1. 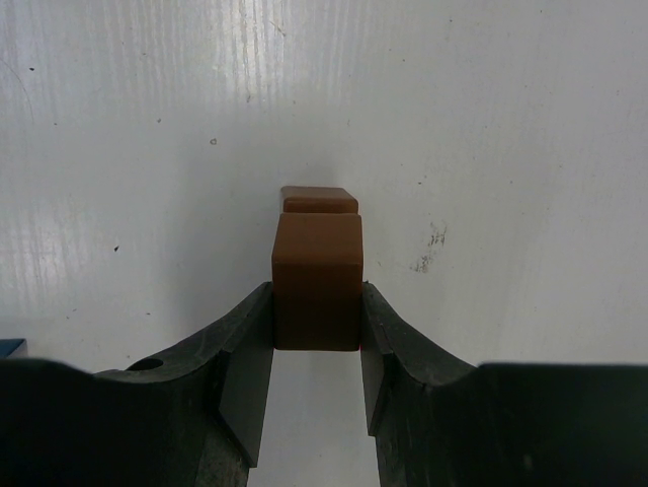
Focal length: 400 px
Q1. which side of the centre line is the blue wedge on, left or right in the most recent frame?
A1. left

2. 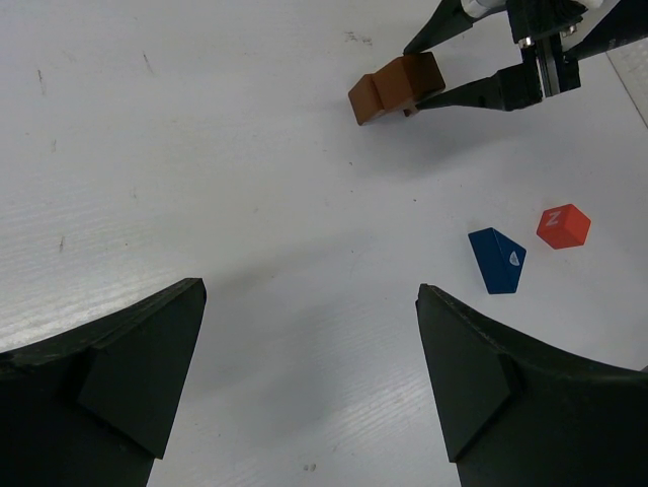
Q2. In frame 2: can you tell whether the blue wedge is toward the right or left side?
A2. right

